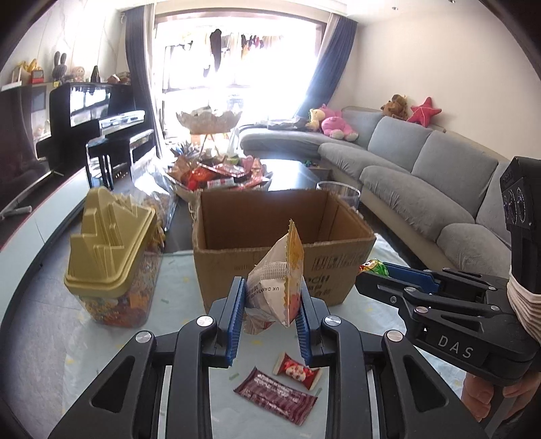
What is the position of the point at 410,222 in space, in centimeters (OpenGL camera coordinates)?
(71.4, 3.6, -86.8)

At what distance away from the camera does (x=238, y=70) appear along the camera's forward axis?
10.158 feet

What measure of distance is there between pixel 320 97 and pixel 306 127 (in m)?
0.682

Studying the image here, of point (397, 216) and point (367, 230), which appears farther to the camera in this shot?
point (397, 216)

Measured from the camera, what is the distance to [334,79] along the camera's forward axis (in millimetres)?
2161

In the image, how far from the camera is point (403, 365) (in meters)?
0.048

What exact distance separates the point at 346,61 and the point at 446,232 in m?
2.676

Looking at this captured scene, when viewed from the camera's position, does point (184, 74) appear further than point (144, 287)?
Yes

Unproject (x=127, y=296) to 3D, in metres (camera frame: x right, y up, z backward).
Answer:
(-0.197, -0.094, -0.232)

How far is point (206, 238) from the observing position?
35.7 cm

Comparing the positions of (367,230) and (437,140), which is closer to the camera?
(367,230)

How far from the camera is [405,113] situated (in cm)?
155.3

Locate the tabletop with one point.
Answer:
(101, 354)

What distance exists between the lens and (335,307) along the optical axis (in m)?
0.328

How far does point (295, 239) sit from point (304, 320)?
38mm

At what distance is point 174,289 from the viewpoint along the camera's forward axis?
1.081 feet

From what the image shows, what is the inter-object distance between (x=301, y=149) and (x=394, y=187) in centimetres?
104.8

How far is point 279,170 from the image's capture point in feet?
2.991
